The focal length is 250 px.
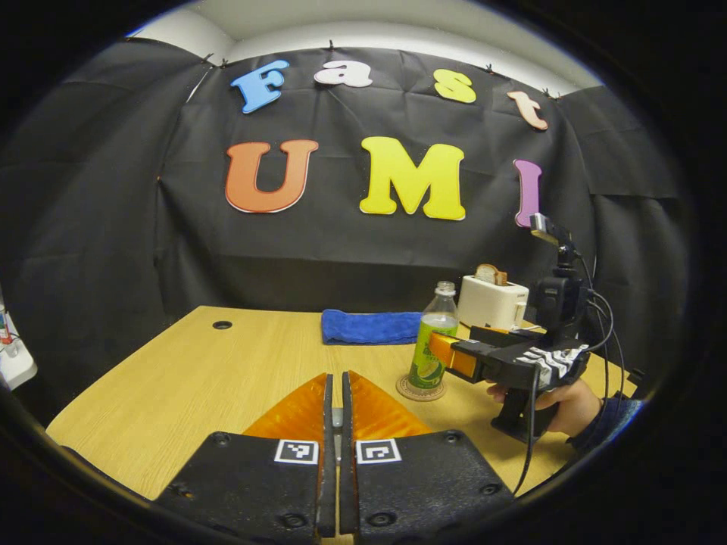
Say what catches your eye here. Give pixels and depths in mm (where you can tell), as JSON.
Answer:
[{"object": "wooden table", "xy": [205, 378], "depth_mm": 300}, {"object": "side shelf", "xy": [5, 356]}, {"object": "bottle", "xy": [429, 342]}]

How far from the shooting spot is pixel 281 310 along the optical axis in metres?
0.70

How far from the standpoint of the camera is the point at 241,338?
0.48m

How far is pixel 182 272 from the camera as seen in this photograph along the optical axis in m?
0.65

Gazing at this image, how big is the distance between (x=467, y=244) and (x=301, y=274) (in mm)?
524

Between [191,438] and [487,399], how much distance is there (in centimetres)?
43.8

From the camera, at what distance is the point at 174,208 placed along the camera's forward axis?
608 millimetres

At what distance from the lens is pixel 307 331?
1.863 ft

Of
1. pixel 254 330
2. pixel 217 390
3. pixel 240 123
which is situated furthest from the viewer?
pixel 240 123

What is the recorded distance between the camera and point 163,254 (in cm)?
61.0

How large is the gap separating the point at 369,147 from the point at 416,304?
1.907 ft

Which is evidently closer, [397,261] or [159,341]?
[159,341]

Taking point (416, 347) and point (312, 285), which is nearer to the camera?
point (416, 347)

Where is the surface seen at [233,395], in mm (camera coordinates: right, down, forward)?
(-188, 210, 279)

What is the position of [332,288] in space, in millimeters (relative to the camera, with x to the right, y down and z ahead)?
(-89, 52, 702)

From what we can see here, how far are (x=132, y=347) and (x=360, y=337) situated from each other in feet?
2.47

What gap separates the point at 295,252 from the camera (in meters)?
0.68

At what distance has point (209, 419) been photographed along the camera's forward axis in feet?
0.69
